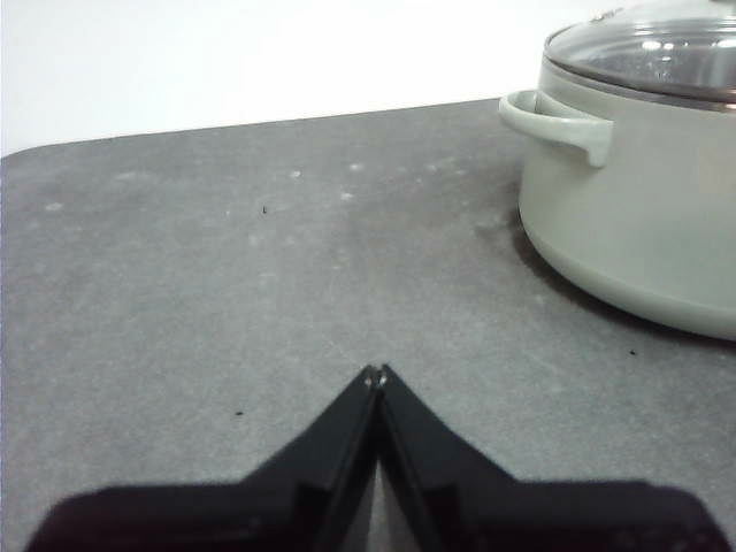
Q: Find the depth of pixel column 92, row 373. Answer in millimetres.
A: 308 millimetres.
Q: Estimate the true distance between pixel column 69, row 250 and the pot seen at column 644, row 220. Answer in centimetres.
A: 42.4 centimetres.
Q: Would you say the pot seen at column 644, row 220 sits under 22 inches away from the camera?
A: Yes.
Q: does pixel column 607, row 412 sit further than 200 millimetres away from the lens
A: Yes.
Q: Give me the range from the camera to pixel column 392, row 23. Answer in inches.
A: 26.6 inches.
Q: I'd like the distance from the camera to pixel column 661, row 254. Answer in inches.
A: 10.5 inches.
